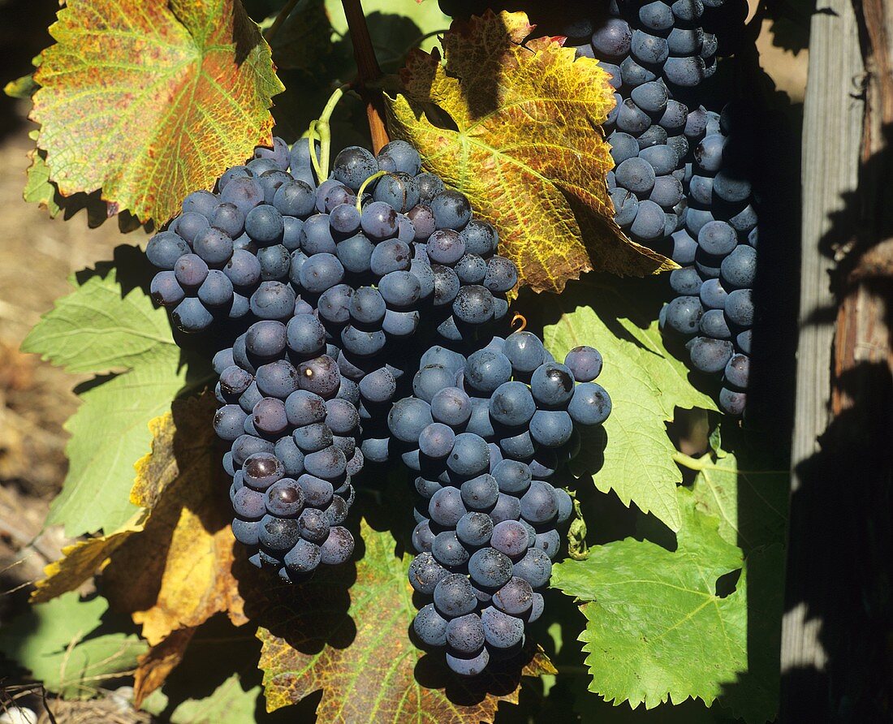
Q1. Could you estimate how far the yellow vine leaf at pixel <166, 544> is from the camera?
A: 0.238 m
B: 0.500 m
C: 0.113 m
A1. B

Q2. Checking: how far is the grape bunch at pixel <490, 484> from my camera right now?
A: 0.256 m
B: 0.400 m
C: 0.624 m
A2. B

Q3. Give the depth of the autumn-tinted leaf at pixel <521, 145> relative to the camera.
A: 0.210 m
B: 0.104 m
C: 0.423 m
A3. C

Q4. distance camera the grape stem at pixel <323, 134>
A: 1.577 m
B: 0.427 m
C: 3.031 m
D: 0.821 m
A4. B

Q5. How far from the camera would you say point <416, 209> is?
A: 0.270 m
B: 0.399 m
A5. B

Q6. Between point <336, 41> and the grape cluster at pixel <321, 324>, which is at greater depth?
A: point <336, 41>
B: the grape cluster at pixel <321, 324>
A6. A

